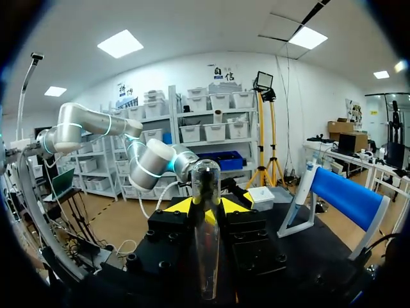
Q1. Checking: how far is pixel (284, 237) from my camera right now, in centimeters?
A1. 34.6 cm

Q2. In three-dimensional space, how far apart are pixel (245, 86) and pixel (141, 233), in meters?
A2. 2.804 m

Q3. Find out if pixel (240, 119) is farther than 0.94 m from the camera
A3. yes

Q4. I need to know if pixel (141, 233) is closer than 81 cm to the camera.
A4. no

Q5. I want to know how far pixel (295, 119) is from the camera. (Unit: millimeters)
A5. 2278 mm

